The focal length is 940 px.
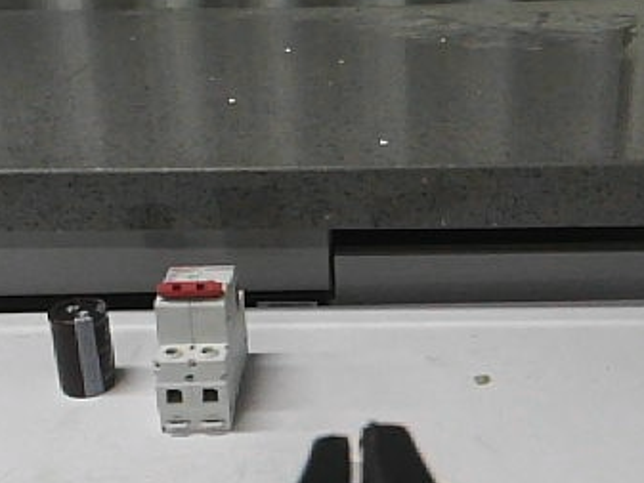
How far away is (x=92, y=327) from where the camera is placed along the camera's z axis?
0.49m

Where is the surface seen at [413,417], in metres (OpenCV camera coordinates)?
(0.046, 0.088, 0.469)

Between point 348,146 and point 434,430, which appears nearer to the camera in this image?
point 434,430

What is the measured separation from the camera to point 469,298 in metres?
0.58

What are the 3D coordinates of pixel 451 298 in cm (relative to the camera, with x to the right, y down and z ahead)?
(8.1, 3.6, 58.2)

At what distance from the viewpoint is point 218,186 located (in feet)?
1.78

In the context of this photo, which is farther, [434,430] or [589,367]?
[589,367]

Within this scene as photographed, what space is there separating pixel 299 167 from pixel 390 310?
4.21 inches

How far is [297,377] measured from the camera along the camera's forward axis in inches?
20.05

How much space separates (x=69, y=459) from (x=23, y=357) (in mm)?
110

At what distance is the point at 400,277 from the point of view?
0.58 metres

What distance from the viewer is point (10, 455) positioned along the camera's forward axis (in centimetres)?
45.9

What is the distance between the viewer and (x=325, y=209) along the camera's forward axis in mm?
545

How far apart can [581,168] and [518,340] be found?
0.10 m

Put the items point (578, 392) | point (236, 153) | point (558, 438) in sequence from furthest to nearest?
1. point (236, 153)
2. point (578, 392)
3. point (558, 438)

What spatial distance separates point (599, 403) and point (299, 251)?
200 mm

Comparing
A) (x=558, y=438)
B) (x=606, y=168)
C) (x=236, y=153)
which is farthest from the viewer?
(x=236, y=153)

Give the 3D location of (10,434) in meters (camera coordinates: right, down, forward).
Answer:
(-0.154, 0.096, 0.474)

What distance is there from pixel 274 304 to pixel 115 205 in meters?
0.12

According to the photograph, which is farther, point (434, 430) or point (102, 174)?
point (102, 174)

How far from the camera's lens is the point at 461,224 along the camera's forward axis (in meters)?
0.54

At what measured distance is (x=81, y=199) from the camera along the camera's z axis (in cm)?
55.3

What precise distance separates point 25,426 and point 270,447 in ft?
0.42
